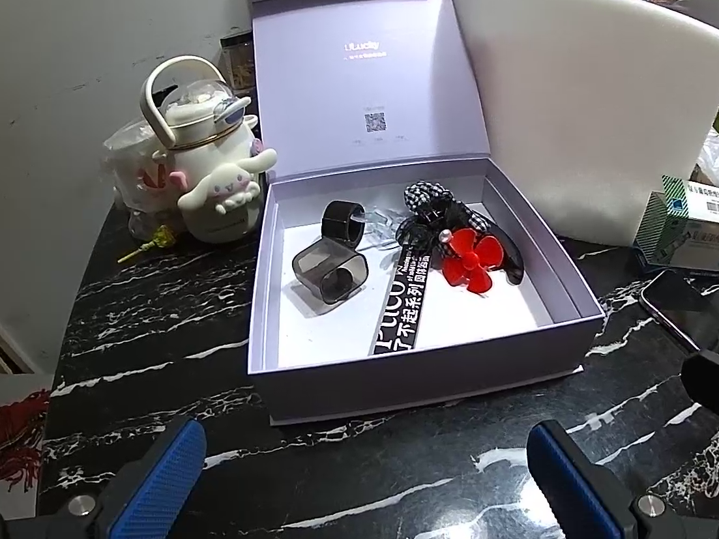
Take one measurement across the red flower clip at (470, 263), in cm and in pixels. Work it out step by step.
Physical size ≈ 4.0 cm
Edge pixels: (463, 283), (480, 238)
Apparent size = √((480 - 463)² + (283 - 238)²) = 48 px
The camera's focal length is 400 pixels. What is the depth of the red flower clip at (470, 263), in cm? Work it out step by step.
Distance from the camera = focal length · physical size / apparent size = 400 · 4.0 / 48 = 33.3 cm
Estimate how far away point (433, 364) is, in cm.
22.7
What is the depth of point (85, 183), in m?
0.529
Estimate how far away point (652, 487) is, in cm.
19.0
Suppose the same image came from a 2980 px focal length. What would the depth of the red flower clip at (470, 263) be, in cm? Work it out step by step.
Distance from the camera = focal length · physical size / apparent size = 2980 · 4.0 / 48 = 248.3 cm
